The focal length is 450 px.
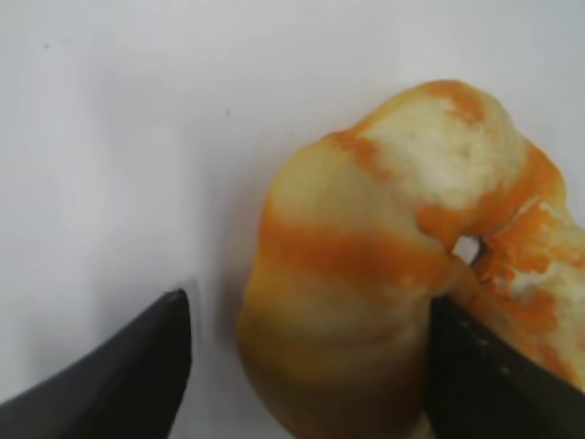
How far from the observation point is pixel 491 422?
0.065m

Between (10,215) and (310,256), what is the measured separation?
0.261 ft

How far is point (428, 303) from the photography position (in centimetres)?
10.6

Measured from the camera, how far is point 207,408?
13.6 centimetres

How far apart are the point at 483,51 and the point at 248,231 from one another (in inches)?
3.36

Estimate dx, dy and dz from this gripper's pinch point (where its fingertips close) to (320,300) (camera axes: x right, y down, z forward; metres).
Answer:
(0.004, -0.011, -0.016)

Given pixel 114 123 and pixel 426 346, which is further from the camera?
pixel 114 123

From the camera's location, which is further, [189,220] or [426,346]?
[189,220]

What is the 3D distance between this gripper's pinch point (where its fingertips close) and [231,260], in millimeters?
28

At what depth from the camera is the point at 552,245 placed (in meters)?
0.127

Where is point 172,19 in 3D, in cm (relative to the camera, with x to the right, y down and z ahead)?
(-3.1, -4.8, 11.6)

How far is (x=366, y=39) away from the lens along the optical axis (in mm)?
124

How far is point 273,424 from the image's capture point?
5.56 inches

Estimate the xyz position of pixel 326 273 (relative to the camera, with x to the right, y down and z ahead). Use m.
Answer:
(0.007, 0.015, 0.104)

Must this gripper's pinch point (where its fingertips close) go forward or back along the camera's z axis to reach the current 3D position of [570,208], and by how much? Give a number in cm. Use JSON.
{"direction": "forward", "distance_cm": 2.3}

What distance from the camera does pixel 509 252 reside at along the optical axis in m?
0.127

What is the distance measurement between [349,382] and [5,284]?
3.71 inches

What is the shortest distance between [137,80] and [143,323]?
0.062m

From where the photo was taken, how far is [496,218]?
0.403 feet

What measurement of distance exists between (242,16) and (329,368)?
0.298 ft

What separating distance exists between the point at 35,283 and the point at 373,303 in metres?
0.091

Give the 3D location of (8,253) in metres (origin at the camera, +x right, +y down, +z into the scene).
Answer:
(-0.076, 0.012, 0.120)

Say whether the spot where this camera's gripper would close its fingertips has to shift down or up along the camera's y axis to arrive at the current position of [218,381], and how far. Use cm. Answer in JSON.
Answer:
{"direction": "down", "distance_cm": 2.0}

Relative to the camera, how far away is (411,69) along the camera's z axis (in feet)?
0.419

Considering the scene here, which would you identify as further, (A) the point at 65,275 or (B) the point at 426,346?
(A) the point at 65,275
